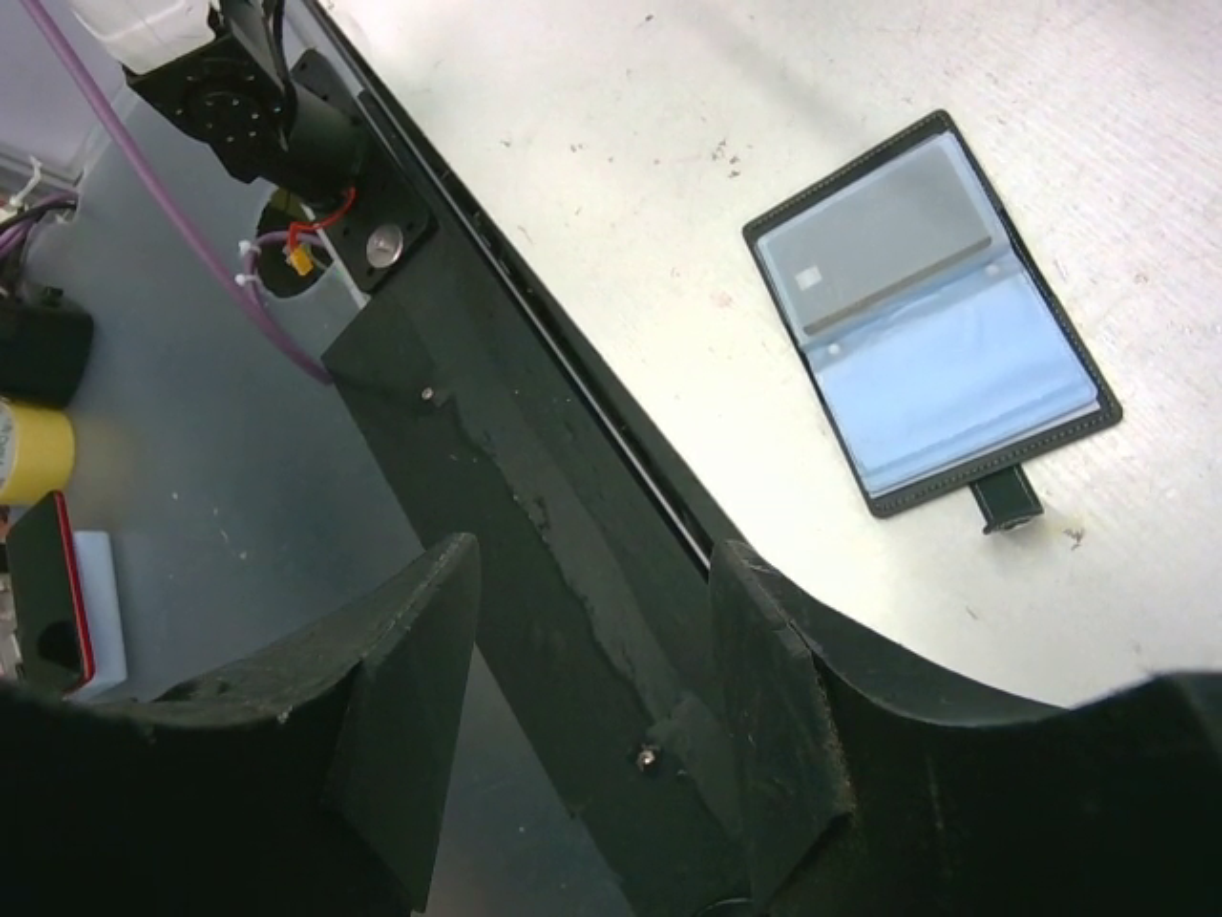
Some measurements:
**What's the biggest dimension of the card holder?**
roughly 6.2 in

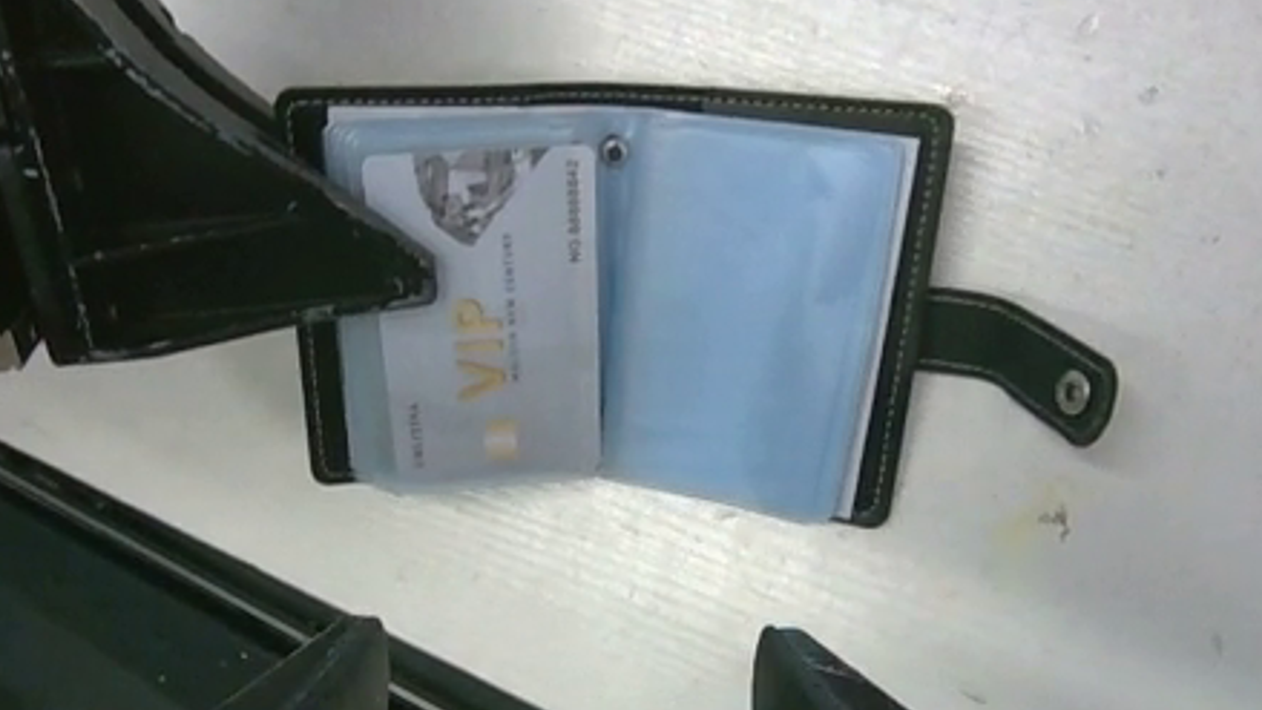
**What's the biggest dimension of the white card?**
roughly 3.4 in

